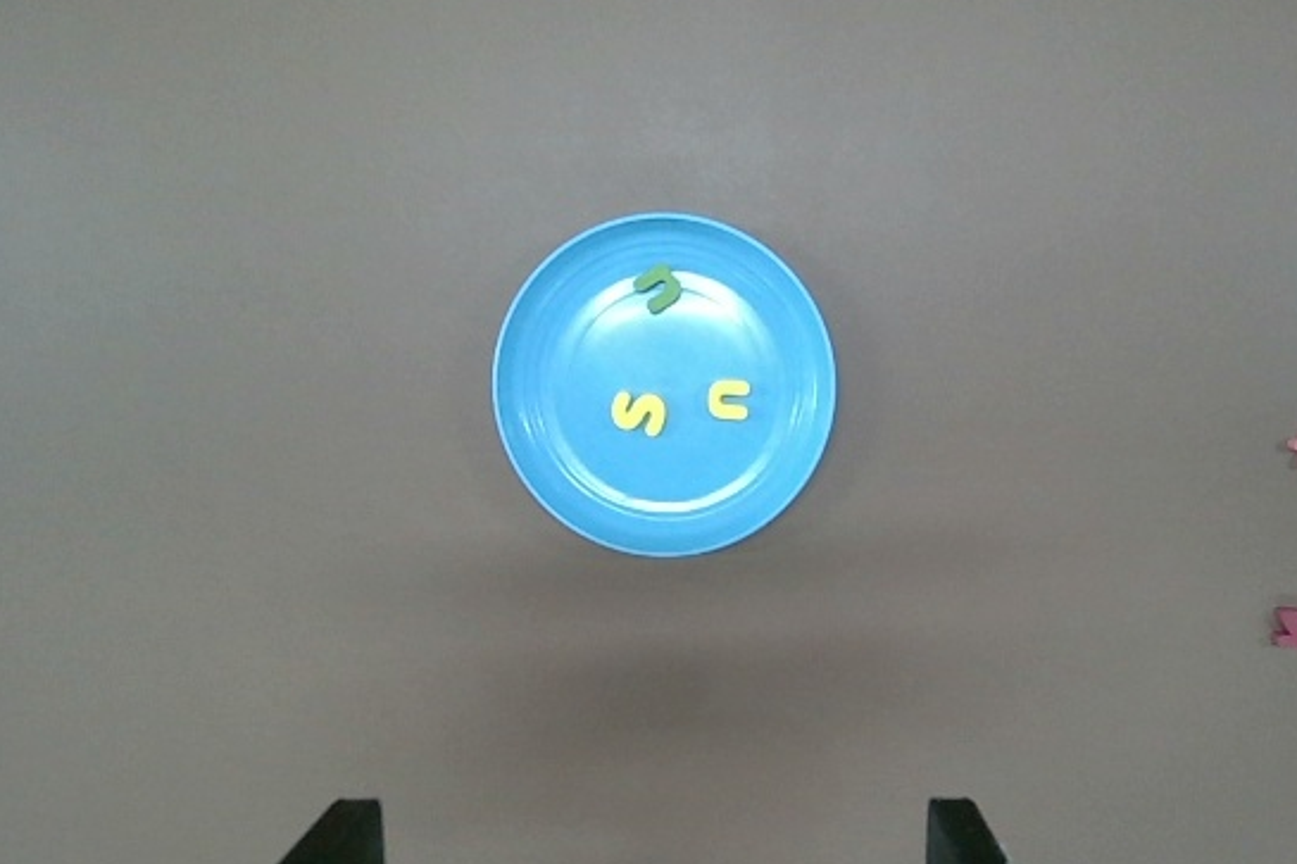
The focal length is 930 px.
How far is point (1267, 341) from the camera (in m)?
0.555
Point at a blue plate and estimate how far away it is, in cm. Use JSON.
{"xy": [665, 365], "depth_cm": 54.7}
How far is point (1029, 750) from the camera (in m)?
0.588
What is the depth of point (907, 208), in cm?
54.3
